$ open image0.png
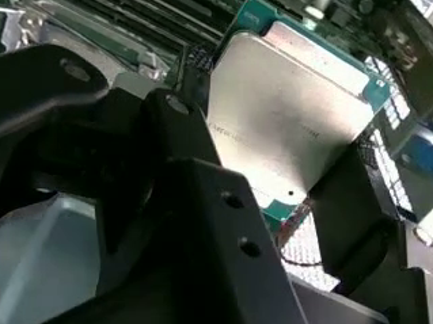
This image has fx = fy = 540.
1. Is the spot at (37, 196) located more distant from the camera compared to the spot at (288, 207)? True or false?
false
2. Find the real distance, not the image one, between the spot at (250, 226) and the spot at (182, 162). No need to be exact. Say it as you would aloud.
two centimetres
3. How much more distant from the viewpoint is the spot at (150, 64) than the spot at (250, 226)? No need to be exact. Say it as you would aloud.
twenty-five centimetres
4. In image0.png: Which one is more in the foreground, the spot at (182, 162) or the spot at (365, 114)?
the spot at (182, 162)
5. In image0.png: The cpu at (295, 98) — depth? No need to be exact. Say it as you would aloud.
fifteen centimetres
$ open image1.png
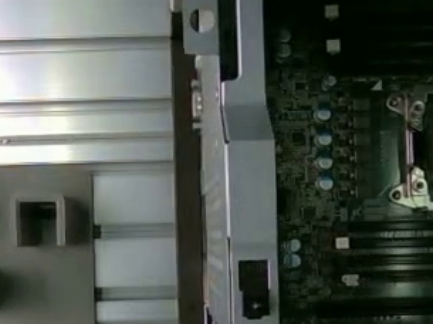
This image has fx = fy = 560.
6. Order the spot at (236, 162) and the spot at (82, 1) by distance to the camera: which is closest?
the spot at (236, 162)
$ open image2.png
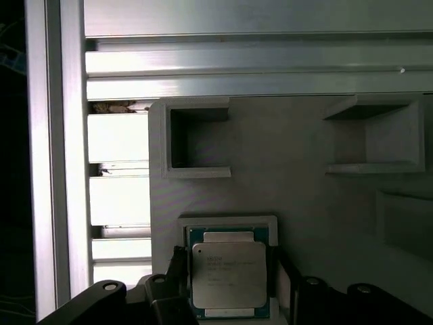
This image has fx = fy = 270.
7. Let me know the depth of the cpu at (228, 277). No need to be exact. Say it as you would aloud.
fifteen centimetres
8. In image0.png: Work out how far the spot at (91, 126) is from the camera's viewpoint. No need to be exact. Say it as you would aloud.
eleven centimetres
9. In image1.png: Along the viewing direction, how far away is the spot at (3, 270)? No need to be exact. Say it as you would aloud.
thirty-four centimetres
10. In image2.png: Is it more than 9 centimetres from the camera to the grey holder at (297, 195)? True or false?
true
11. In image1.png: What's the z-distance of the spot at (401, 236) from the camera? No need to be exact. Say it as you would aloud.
thirty-four centimetres
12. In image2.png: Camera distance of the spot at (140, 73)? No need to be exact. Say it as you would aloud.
seventeen centimetres
